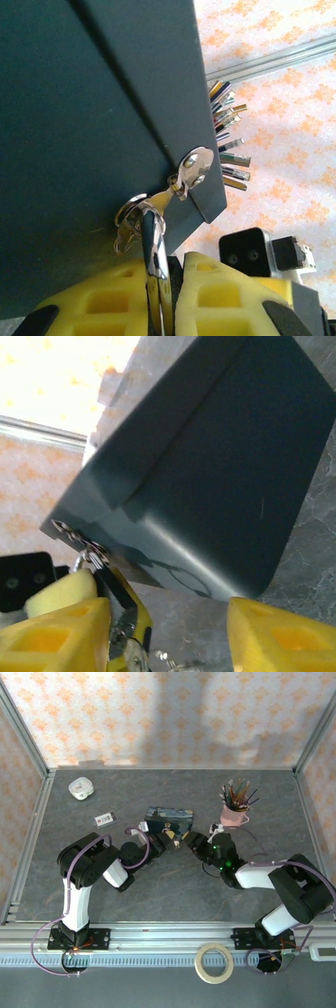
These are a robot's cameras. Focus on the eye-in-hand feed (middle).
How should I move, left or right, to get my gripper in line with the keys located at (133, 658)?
left
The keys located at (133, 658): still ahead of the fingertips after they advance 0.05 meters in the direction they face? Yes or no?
No
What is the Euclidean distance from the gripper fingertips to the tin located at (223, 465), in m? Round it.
0.05
